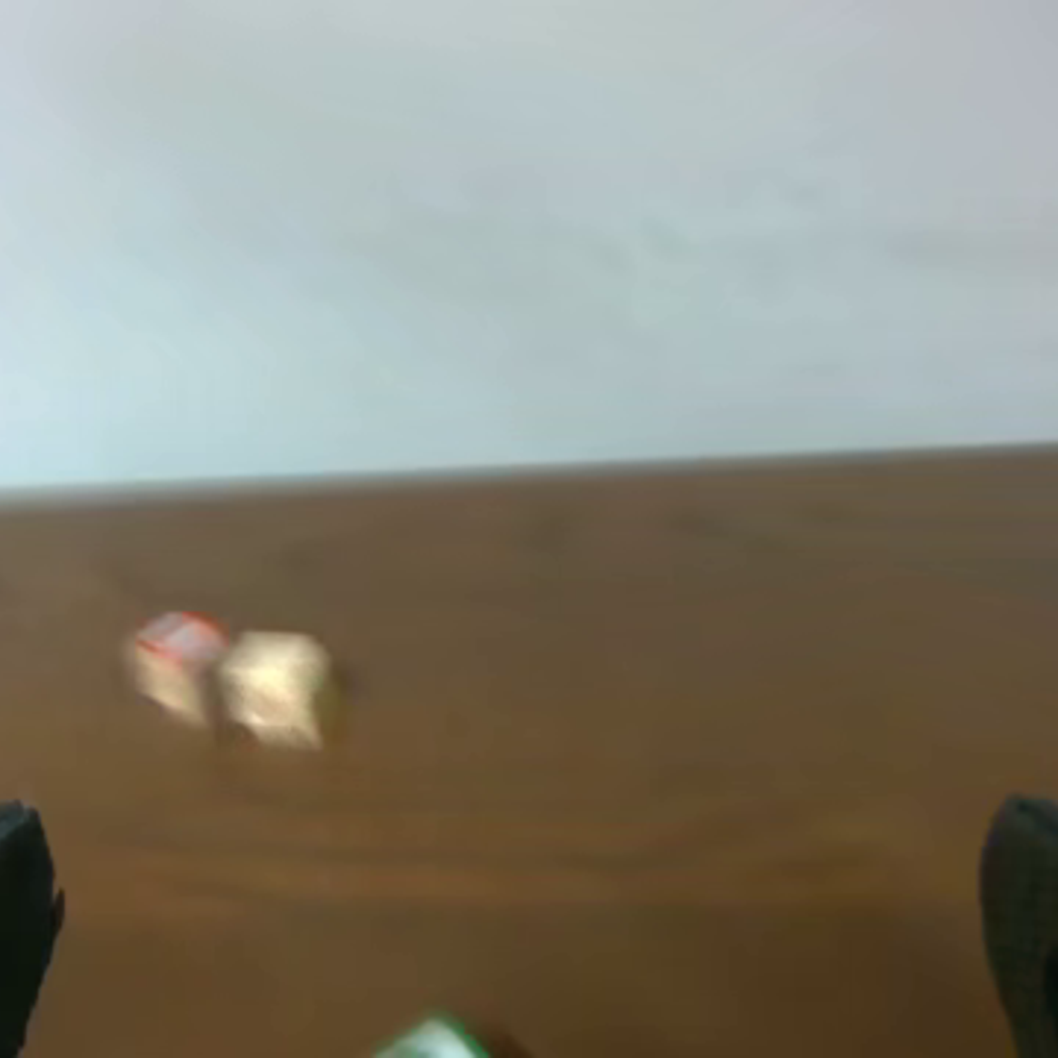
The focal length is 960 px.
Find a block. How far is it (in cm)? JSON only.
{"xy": [271, 674], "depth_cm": 39.5}
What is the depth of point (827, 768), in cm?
37.0
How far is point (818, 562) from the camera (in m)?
0.502
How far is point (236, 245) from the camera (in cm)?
59.9
